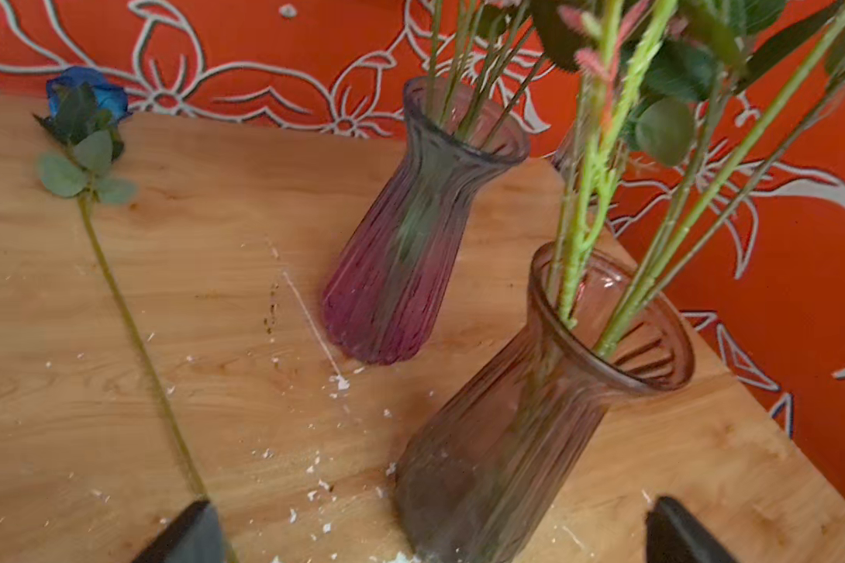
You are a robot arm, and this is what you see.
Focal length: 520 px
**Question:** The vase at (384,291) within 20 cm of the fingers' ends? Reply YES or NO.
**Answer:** NO

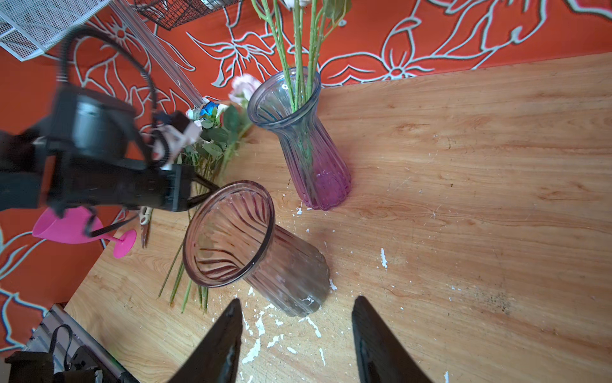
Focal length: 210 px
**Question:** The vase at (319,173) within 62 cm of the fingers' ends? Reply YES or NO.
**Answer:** YES

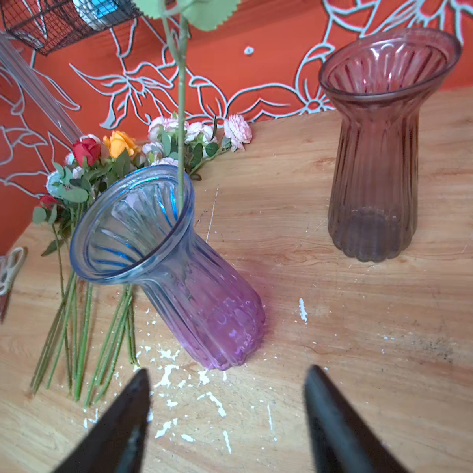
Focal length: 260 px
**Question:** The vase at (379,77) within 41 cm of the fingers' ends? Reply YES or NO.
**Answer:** YES

